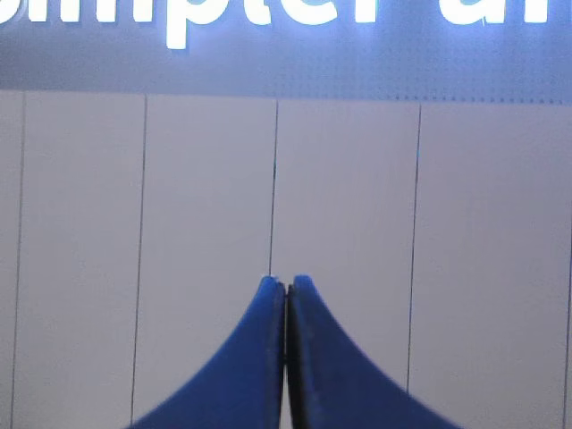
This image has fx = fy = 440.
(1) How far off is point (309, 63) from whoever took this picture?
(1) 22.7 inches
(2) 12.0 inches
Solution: (1)
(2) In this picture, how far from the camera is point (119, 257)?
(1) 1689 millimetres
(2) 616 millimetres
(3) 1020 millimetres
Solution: (2)
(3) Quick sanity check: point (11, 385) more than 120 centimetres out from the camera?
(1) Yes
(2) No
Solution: (2)
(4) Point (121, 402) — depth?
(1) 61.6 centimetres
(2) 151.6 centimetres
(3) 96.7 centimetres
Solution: (1)
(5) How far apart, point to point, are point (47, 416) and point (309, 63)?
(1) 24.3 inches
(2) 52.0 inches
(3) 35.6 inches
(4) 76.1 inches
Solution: (1)
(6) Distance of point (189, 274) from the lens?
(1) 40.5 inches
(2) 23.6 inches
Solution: (2)
